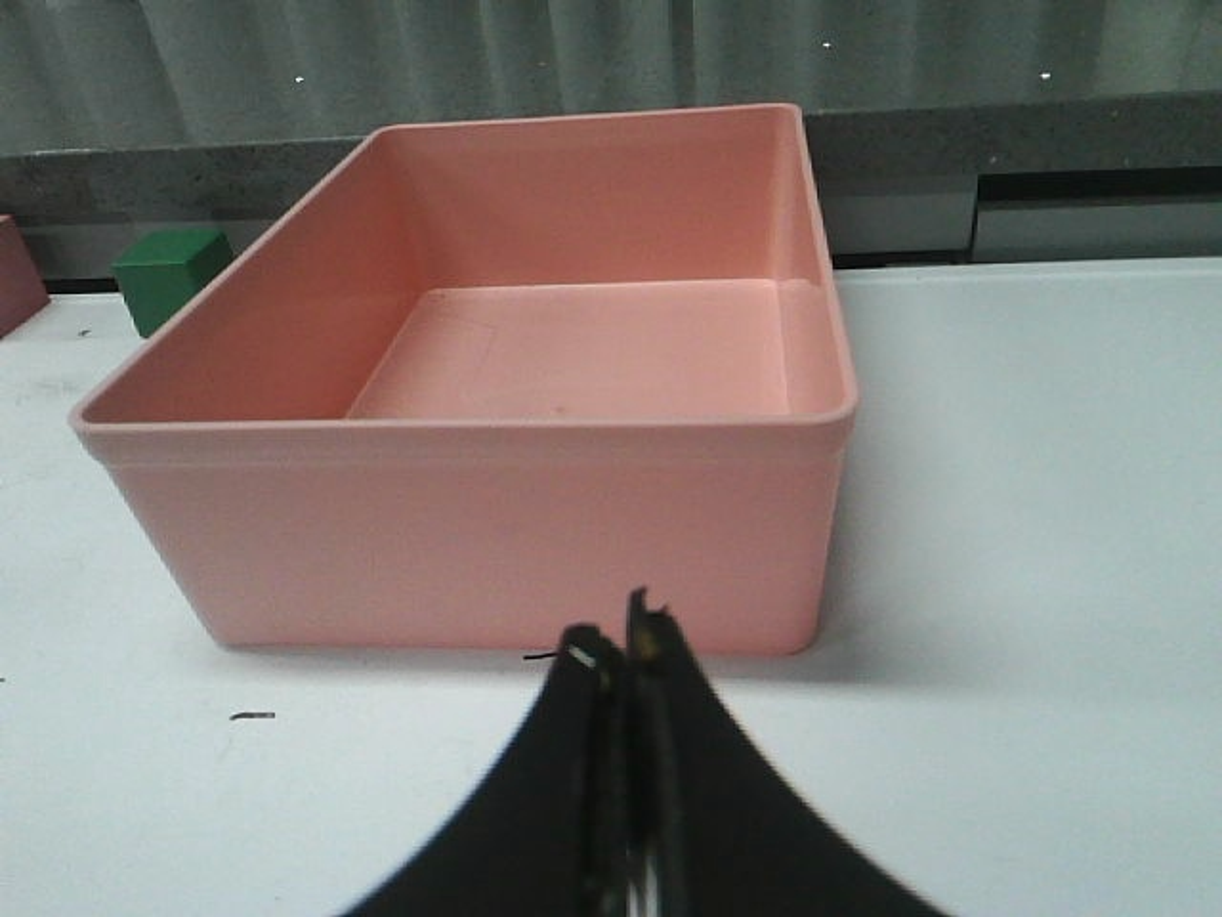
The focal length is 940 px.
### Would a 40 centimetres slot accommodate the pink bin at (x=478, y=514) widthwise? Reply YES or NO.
YES.

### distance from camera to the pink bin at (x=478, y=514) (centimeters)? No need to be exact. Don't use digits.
Twenty-nine centimetres.

